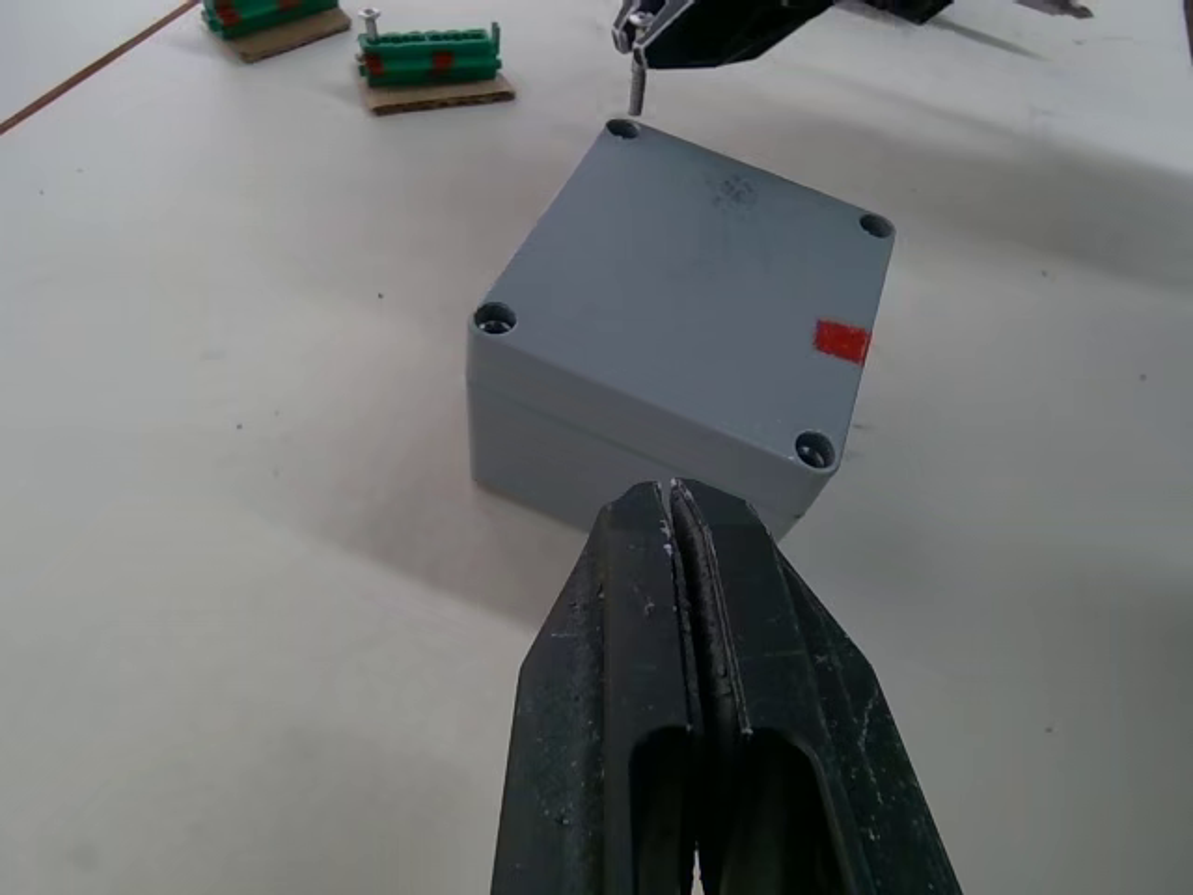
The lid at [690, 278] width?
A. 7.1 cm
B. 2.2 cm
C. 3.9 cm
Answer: A
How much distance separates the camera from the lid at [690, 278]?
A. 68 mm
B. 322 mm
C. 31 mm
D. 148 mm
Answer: D
